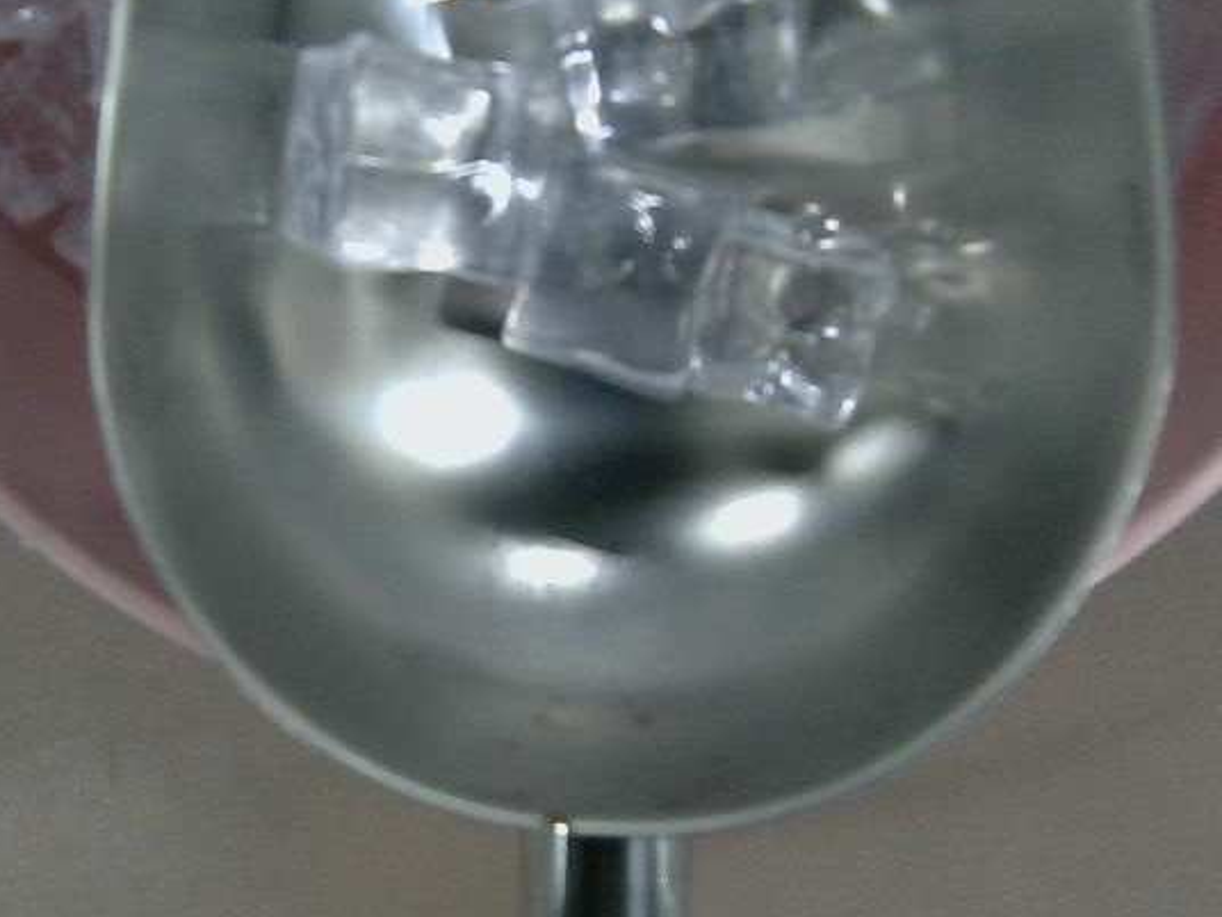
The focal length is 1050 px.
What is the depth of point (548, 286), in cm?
12.7
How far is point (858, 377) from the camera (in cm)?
12.1
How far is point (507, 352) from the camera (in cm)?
12.8
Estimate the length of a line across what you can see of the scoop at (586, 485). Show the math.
Actual span: about 10.3 cm
Endpoints: (121, 485), (1138, 485)
Span in the image = 1138 - 121 = 1017 px
